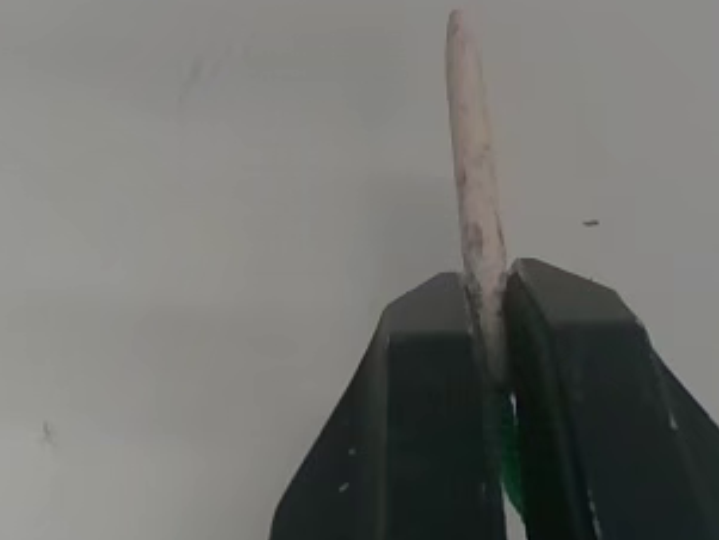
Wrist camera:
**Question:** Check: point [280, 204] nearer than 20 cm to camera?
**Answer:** yes

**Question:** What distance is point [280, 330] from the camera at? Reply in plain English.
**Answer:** The camera sees point [280, 330] at a depth of 13.8 cm.

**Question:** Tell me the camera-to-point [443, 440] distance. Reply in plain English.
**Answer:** Measured from the camera, point [443, 440] is 7.0 cm away.

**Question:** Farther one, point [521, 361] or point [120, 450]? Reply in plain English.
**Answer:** In this photo, of point [521, 361] and point [120, 450], the more distant one is point [120, 450].

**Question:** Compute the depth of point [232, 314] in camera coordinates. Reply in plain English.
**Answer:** The z-distance from the camera to point [232, 314] is 14.0 cm.

